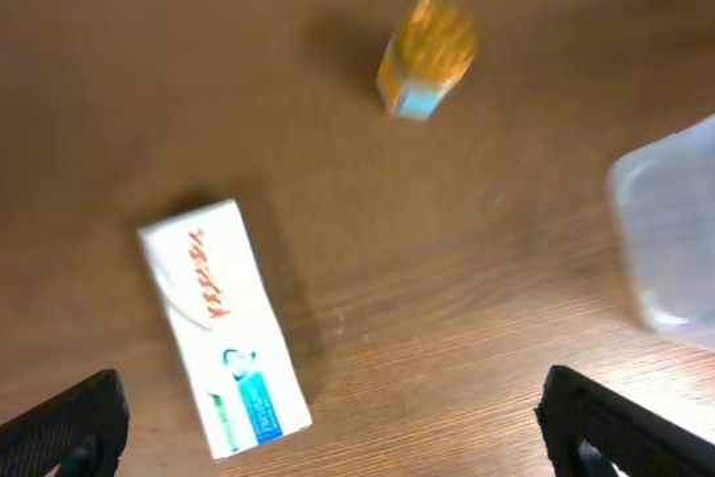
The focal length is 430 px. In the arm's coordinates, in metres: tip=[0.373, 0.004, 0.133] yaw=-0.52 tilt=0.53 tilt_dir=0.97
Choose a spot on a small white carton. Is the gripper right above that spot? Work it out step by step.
Small white carton: at (224, 325)
Where the gripper would land: (322, 318)
Error right in the picture ~ -0.049 m
Error up in the picture ~ -0.001 m
Picture right, in the arm's axes = (cos(yaw), sin(yaw)) = (cos(-0.52), sin(-0.52)) = (0.868, -0.497)
Picture up, in the arm's axes = (-sin(yaw), cos(yaw)) = (0.497, 0.868)
Move = error right * picture right + error up * picture up = -0.049 * (0.868, -0.497) + (-0.001) * (0.497, 0.868) = (-0.043, 0.023) m
New position = tip + move = (0.373, 0.004) + (-0.043, 0.023) = (0.330, 0.027) m
Distance to move = sqrt((-0.043)**2 + 0.023**2) = 0.049 m
Lined up (within 0.02 m)? 0.049 >= 0.02, so no
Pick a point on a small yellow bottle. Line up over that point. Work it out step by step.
Small yellow bottle: at (427, 56)
Where the gripper would land: (322, 318)
Error right in the picture ~ 0.048 m
Error up in the picture ~ 0.131 m
Picture right, in the arm's axes = (cos(yaw), sin(yaw)) = (cos(-0.52), sin(-0.52)) = (0.868, -0.497)
Picture up, in the arm's axes = (-sin(yaw), cos(yaw)) = (0.497, 0.868)
Move = error right * picture right + error up * picture up = 0.048 * (0.868, -0.497) + 0.131 * (0.497, 0.868) = (0.107, 0.090) m
New position = tip + move = (0.373, 0.004) + (0.107, 0.090) = (0.480, 0.094) m
Distance to move = sqrt(0.107**2 + 0.090**2) = 0.140 m
Lined up to begin with (within 0.02 m)? 0.140 >= 0.02, so no
